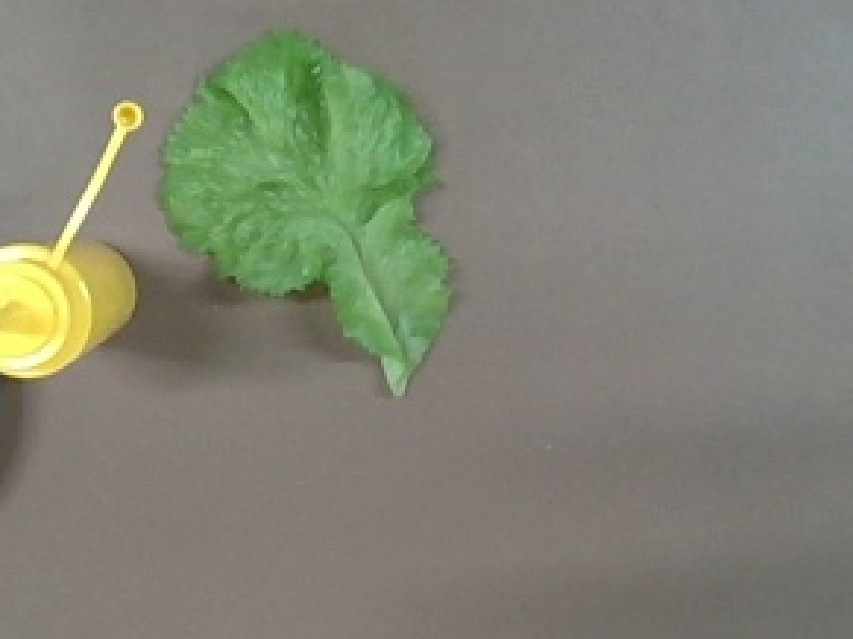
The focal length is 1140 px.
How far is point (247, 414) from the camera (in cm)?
55.1
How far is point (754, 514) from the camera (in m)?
0.559
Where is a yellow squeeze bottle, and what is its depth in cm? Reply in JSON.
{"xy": [36, 309], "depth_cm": 39.5}
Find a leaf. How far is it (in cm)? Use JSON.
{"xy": [297, 153], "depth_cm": 51.1}
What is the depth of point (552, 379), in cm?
54.8
